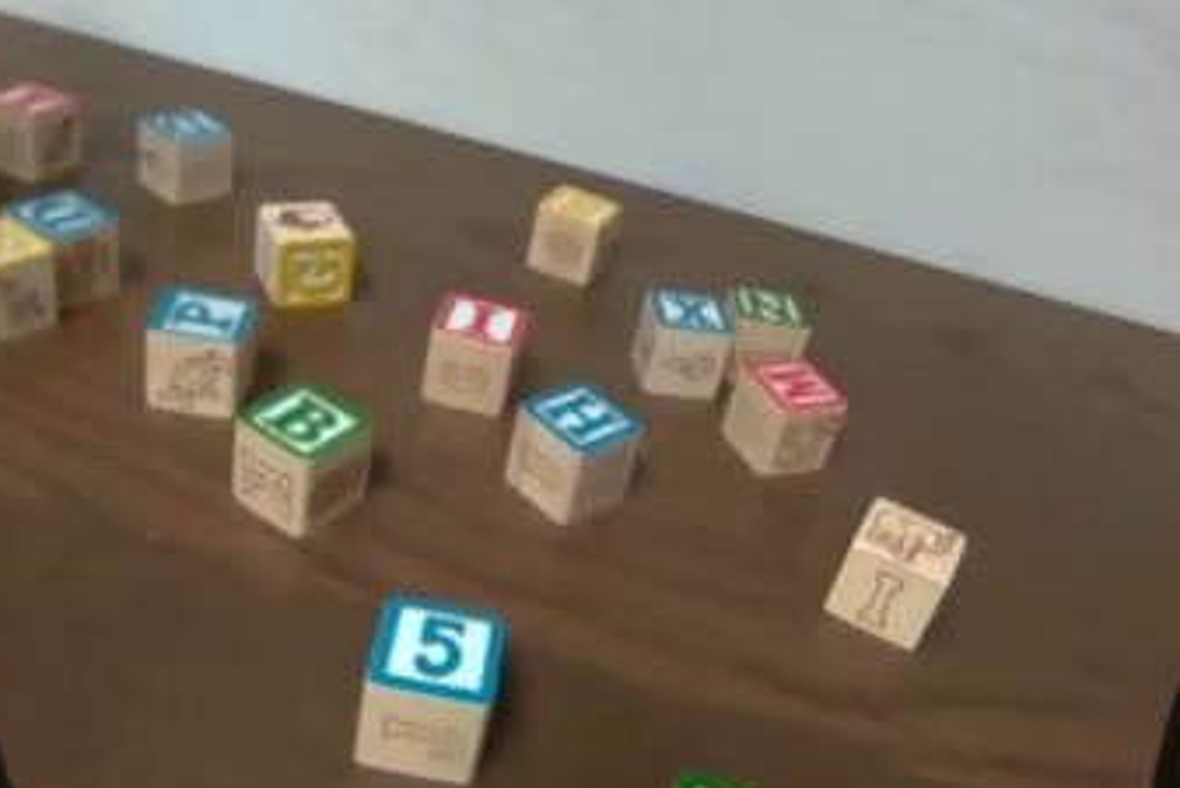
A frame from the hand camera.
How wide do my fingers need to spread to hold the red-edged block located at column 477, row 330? About 29mm.
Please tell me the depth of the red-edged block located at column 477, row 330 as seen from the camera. 398mm, roughly.
